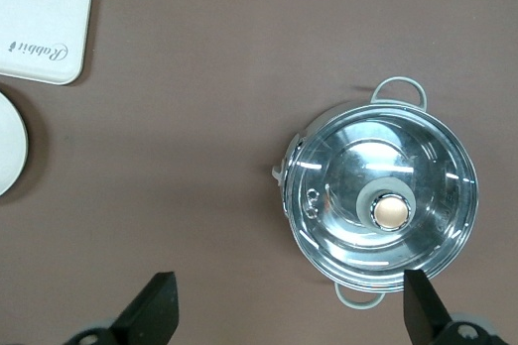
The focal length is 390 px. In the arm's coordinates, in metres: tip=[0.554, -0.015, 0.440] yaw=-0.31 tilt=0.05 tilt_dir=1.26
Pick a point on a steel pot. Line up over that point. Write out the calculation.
Steel pot: pixel (347, 171)
Spot straight below the gripper: (305, 166)
Gap right in the picture ≈ 0.060 m
Gap up in the picture ≈ -0.017 m
Picture right, in the arm's axes = (cos(yaw), sin(yaw)) = (cos(-0.31), sin(-0.31)) = (0.952, -0.305)
Picture up, in the arm's axes = (-sin(yaw), cos(yaw)) = (0.305, 0.952)
Move = gap right × picture right + gap up × picture up = 0.060 × (0.952, -0.305) + (-0.017) × (0.305, 0.952) = (0.052, -0.034) m
Goal = tip + move = (0.554, -0.015) + (0.052, -0.034) = (0.606, -0.049) m
Distance to move = √(0.052² + (-0.034)²) = 0.062 m
Lined up before moving (within 0.02 m)? 0.062 ≥ 0.02, so no
